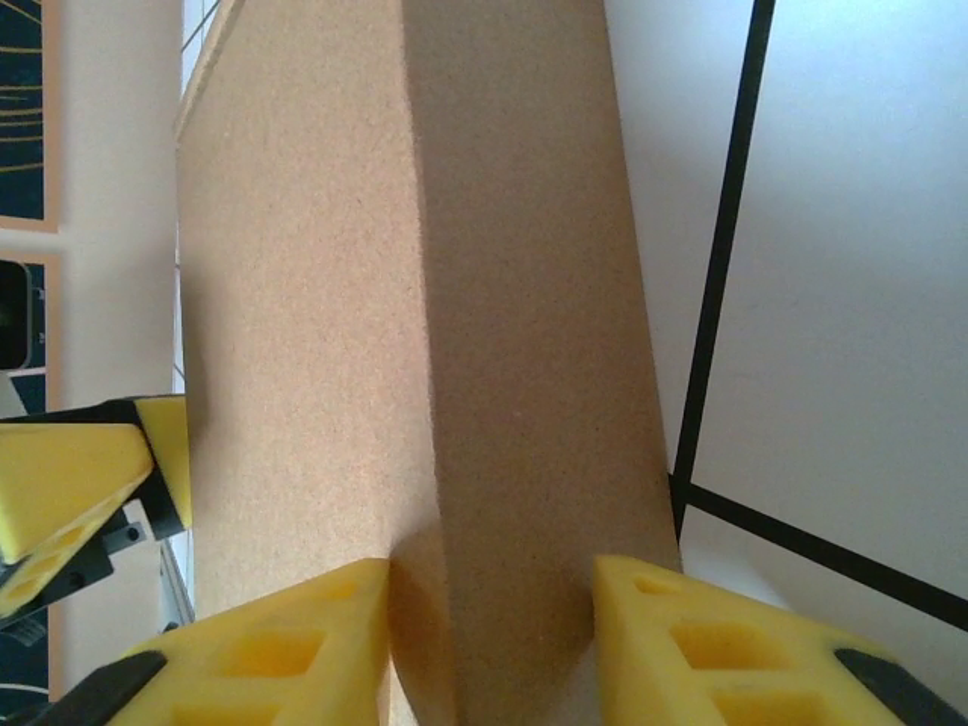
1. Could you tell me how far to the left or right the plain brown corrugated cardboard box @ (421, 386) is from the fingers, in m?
About 0.011 m left.
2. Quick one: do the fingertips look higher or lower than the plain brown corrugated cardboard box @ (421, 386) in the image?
In the image, the fingertips appear lower than the plain brown corrugated cardboard box @ (421, 386).
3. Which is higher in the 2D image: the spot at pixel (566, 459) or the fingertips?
In the 2D image, the spot at pixel (566, 459) appears higher than the fingertips.
